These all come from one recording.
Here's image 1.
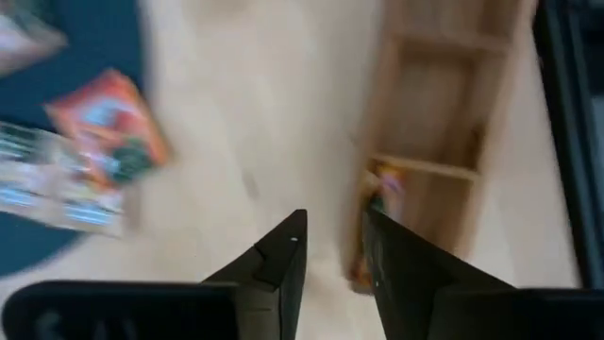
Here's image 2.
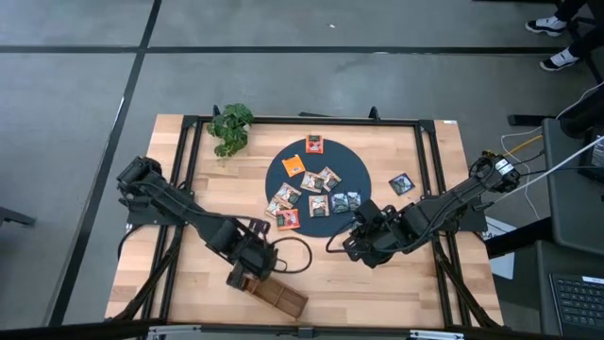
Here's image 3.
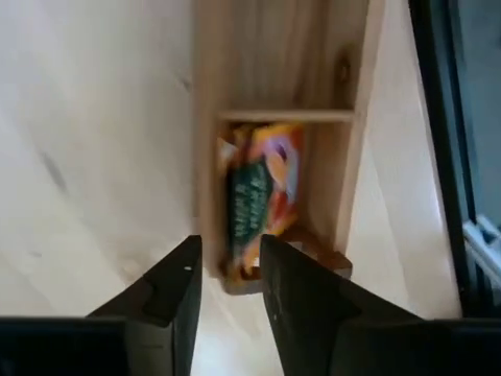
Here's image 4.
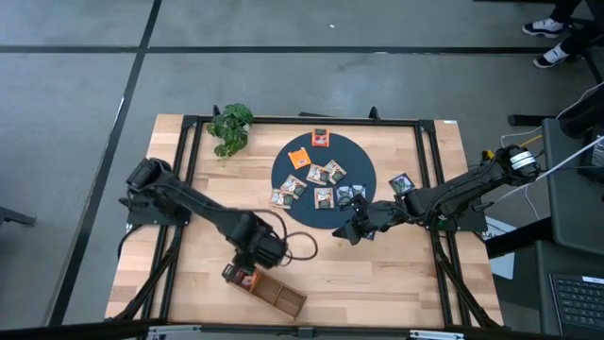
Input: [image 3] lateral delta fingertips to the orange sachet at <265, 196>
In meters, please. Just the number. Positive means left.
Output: -0.018
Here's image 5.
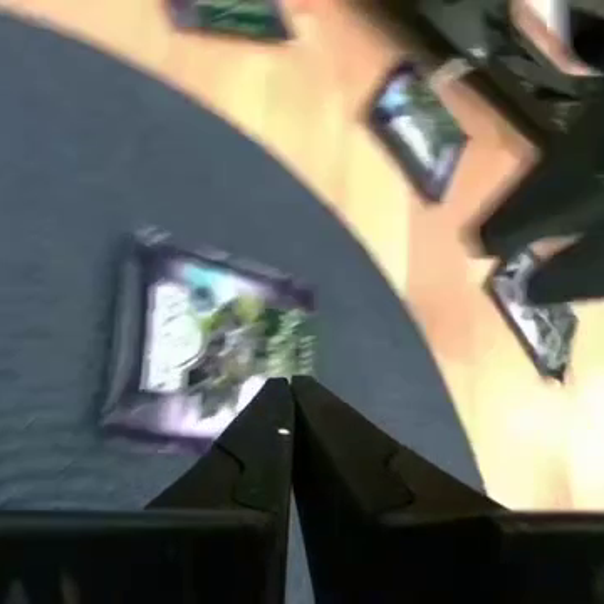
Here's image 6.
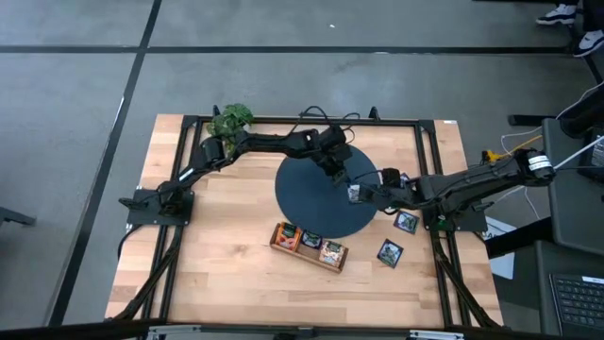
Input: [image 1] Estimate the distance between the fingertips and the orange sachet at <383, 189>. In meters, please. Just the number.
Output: 0.090
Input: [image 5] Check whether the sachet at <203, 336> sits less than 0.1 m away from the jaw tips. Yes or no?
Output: yes
